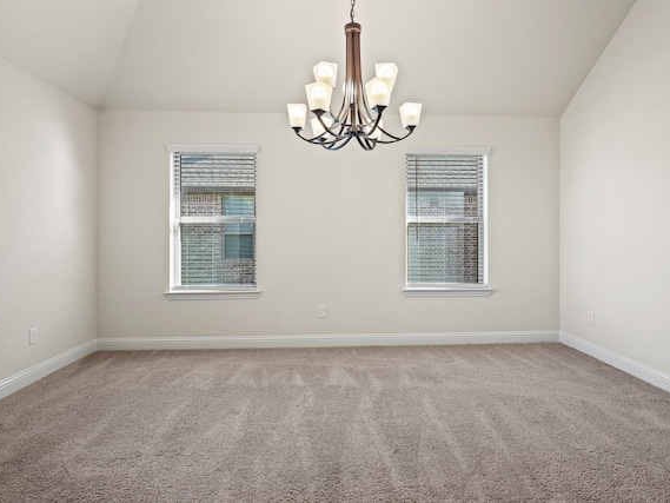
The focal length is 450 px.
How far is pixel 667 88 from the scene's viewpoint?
3109mm

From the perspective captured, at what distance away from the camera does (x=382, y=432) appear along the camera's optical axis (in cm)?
249

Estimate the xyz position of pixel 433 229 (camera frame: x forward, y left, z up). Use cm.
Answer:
(456, -101, 23)

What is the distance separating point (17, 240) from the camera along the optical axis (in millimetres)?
3229

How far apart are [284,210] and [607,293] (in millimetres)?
2964

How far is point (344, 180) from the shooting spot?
4374 mm

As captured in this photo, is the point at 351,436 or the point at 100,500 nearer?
the point at 100,500

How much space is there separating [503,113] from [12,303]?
4.49 meters

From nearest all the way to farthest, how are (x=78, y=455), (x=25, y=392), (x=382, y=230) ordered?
(x=78, y=455)
(x=25, y=392)
(x=382, y=230)

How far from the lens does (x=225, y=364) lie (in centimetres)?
384

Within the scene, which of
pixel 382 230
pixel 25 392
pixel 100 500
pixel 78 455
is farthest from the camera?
pixel 382 230

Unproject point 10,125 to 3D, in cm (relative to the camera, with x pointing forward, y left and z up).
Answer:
(315, 226, 88)

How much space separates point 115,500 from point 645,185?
386 centimetres

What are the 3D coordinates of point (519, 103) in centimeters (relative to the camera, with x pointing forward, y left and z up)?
(431, -179, 144)

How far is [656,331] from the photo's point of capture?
325cm

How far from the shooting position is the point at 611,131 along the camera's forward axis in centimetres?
370

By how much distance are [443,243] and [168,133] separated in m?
2.90

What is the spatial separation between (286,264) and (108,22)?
2429 millimetres

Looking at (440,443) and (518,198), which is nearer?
(440,443)

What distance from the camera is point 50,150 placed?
359 centimetres

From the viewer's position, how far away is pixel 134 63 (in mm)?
3822

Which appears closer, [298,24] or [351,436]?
[351,436]

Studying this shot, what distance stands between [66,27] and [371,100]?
2.30 meters
